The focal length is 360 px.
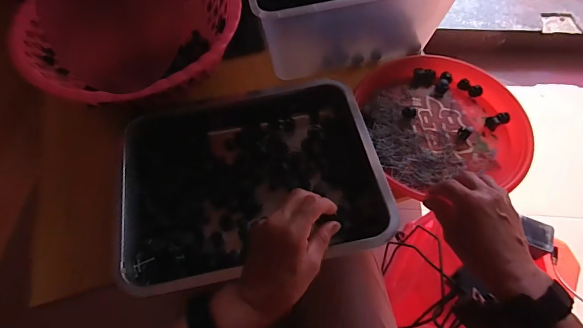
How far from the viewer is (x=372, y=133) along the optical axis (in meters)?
0.493

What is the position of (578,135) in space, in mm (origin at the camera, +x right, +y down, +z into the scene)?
(886, -88, 1122)

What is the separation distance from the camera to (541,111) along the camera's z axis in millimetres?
1148

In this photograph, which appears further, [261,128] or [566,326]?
[261,128]

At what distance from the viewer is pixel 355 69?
57.1cm

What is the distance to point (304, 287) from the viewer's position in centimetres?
33.7

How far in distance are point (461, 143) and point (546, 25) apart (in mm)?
1032

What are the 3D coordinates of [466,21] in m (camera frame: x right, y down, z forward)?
(0.574, -0.464, 1.189)

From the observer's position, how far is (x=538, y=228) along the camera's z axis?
0.623m

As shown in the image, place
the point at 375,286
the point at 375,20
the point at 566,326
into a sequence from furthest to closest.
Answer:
the point at 375,20 > the point at 375,286 > the point at 566,326

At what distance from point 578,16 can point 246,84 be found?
1.281 meters

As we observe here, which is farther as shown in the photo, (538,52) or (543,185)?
(538,52)

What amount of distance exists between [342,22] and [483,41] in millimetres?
886

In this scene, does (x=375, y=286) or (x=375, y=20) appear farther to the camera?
(x=375, y=20)

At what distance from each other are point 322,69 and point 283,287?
36.3 centimetres

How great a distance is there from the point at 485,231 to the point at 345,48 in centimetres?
35.4

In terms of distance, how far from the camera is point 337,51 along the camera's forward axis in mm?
577

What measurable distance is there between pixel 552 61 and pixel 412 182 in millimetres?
1167

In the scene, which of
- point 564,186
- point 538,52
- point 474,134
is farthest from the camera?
point 538,52

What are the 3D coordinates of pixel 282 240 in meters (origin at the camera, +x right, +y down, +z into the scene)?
(-0.008, 0.067, 0.319)

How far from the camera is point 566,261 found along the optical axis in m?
0.649

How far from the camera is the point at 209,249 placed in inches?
16.27

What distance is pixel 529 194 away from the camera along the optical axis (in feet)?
3.668
